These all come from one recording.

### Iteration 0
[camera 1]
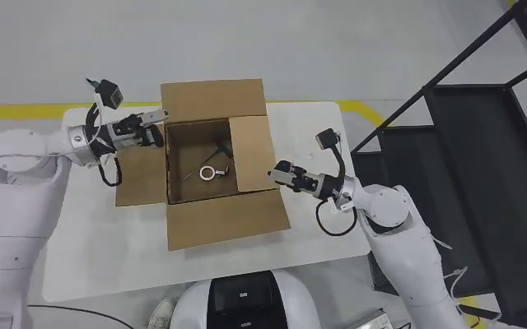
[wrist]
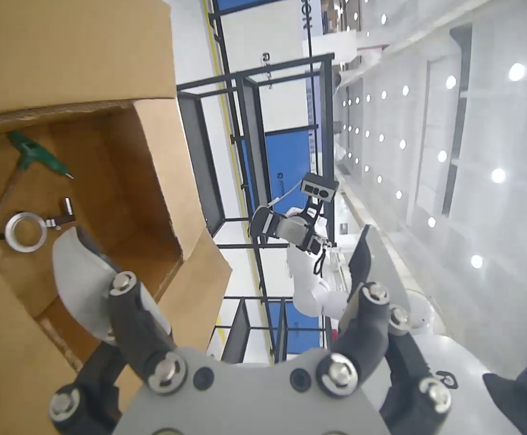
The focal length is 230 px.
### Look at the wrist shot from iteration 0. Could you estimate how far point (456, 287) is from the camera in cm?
415 centimeters


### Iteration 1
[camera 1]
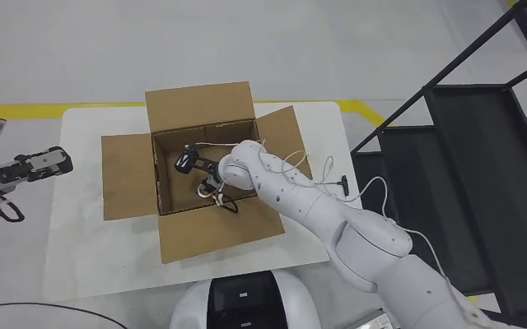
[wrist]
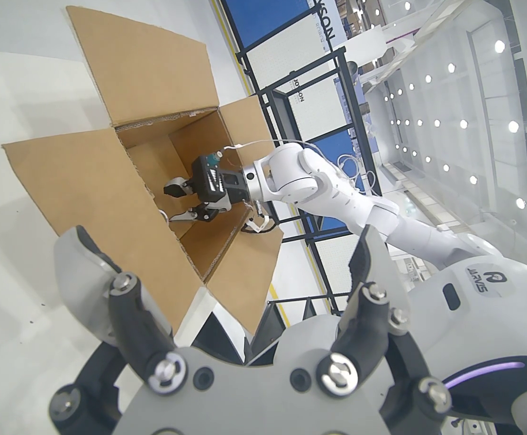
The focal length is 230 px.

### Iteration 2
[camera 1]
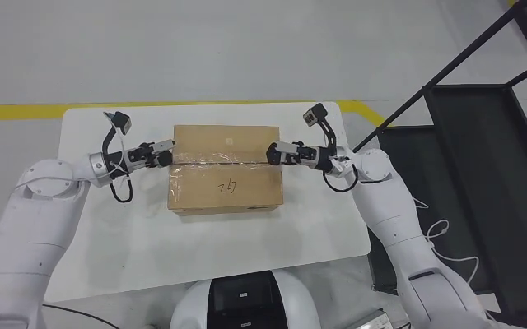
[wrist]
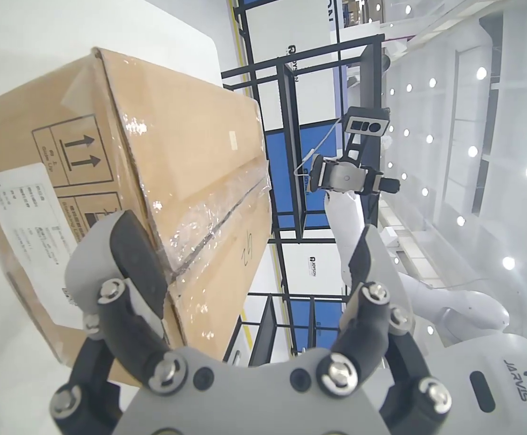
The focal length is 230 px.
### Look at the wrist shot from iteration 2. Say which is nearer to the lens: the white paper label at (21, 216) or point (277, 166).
The white paper label at (21, 216)

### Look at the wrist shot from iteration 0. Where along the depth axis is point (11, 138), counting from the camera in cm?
24 centimeters

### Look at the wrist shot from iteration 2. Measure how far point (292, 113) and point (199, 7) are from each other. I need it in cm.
154 centimeters

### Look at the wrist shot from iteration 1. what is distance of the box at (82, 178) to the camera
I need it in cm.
18 centimeters

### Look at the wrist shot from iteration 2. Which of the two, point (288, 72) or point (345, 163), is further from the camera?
Point (288, 72)

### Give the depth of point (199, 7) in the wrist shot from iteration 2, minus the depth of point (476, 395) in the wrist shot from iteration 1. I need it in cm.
147 centimeters

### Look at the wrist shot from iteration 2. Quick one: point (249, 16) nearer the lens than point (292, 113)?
No

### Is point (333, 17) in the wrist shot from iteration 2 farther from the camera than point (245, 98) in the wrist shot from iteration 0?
Yes

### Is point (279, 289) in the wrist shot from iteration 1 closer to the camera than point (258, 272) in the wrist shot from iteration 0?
Yes

